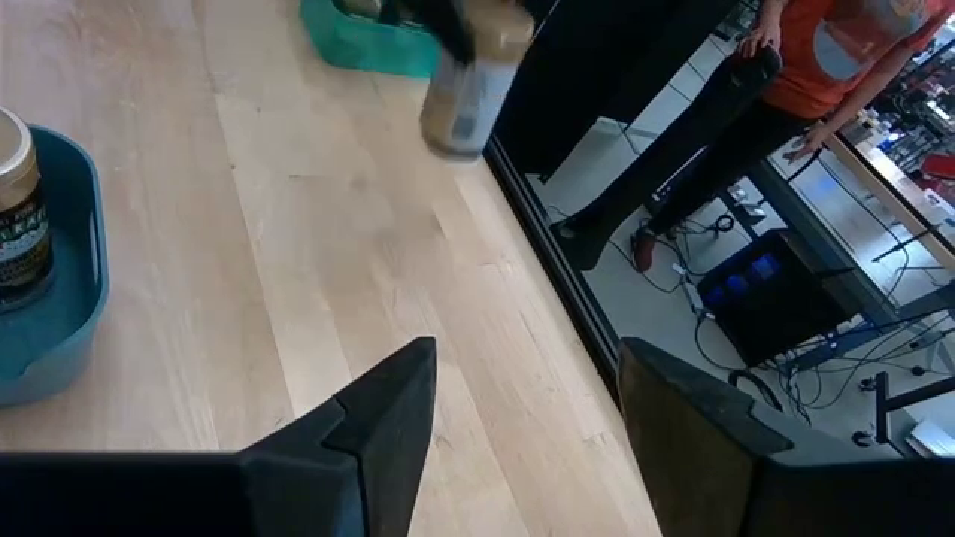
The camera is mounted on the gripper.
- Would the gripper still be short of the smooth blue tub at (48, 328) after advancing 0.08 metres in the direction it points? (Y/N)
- Y
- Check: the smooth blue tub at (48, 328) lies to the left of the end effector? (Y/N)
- Y
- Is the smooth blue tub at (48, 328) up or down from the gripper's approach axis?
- down
